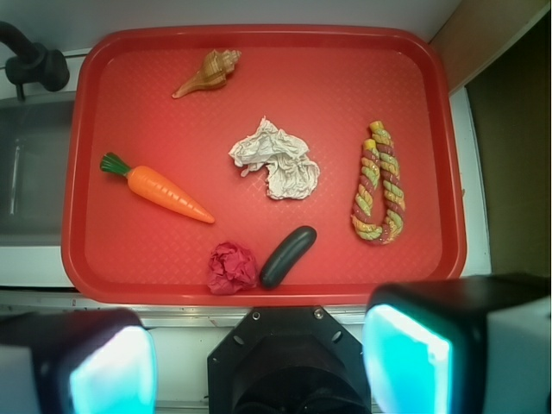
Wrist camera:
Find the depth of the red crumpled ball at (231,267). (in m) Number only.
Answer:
0.244
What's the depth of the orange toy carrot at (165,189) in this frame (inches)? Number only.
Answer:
10.8
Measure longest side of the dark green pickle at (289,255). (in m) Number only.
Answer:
0.073
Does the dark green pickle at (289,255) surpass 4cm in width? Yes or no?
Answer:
no
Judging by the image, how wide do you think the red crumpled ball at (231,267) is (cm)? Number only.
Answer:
4.1
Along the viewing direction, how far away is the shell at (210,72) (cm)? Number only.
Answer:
29.3
